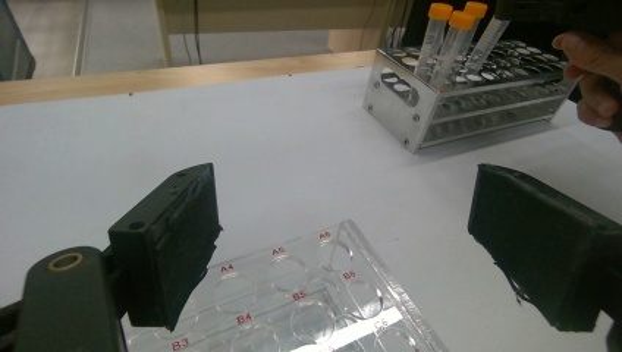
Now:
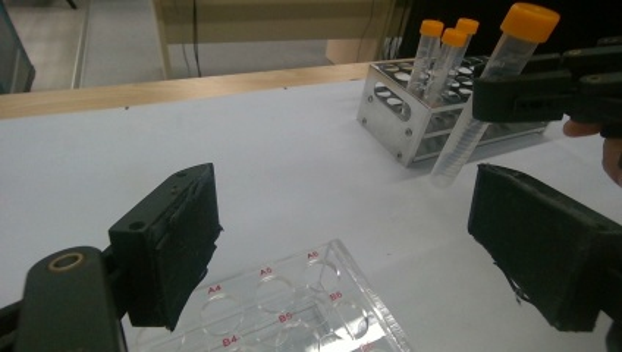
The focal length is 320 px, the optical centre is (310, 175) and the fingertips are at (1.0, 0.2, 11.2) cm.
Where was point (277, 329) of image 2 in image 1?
[290, 309]
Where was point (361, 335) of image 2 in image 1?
[376, 313]
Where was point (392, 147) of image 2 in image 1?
[399, 133]
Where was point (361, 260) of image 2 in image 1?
[373, 241]
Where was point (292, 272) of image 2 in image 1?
[304, 252]
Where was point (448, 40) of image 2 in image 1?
[455, 23]
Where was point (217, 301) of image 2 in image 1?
[230, 279]
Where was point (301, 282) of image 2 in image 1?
[314, 262]
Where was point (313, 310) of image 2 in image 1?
[323, 293]
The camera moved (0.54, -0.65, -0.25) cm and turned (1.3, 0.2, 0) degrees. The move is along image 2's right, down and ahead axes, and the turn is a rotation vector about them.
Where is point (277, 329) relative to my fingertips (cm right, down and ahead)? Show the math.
In image 1: (290, 309)
Lens distortion: small
Without the rotation = (290, 309) rotated by (-1.3, -0.2, 0) degrees = (289, 318)
Shift in x = 289 − 277 = 12 px
Pixels from centre = 289 − 310 = -21 px
Depth = (focal length × move right − pixels from centre × move ahead) / shift = (320 × 0.54 − (-21) × (-0.25)) / 12 = (172.8 − 5.25) / 12 = 167.55 / 12 = 14.0 cm
Right of the camera = (x − centre x) × depth / focal length = (277 − 310) × 14.0 / 320 = -1.4 cm
Down from the camera = (y − centre y) × depth / focal length = (329 − 175) × 14.0 / 320 = 6.7 cm
Offset = (right, down, depth) − fingertips = (-1.4, 6.7, 14.0) − (1.0, 0.2, 11.2) = (-2.4, 6.5, 2.8) cm
If I closed now, would that point be between the fingertips? no
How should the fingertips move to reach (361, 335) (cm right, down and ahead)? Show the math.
In image 1: (376, 313)
Lens distortion: small
Without the rotation = (376, 313) rotated by (-1.3, -0.2, 0) degrees = (375, 322)
Shift in x = 375 − 361 = 14 px
Pixels from centre = 375 − 310 = 65 px
Depth = (focal length × move right − pixels from centre × move ahead) / shift = (320 × 0.54 − 65 × (-0.25)) / 14 = (172.8 − (-16.25)) / 14 = 189.05 / 14 = 13.5 cm
Right of the camera = (x − centre x) × depth / focal length = (361 − 310) × 13.5 / 320 = 2.2 cm
Down from the camera = (y − centre y) × depth / focal length = (335 − 175) × 13.5 / 320 = 6.8 cm
Offset = (right, down, depth) − fingertips = (2.2, 6.8, 13.5) − (1.0, 0.2, 11.2) = (1.2, 6.6, 2.3) cm
If I closed now, would that point be between the fingertips? no
